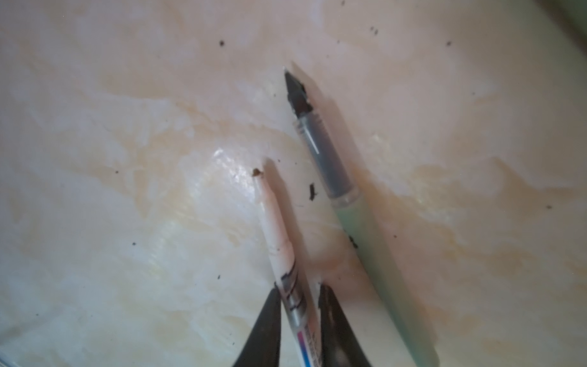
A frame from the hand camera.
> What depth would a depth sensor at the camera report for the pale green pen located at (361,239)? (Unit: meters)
About 0.074 m
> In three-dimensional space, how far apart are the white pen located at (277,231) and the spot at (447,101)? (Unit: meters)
About 0.071 m
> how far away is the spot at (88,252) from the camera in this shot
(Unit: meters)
About 0.116 m
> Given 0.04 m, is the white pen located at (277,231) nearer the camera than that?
No
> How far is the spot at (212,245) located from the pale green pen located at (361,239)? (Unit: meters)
About 0.066 m
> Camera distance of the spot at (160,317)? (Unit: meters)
About 0.122 m
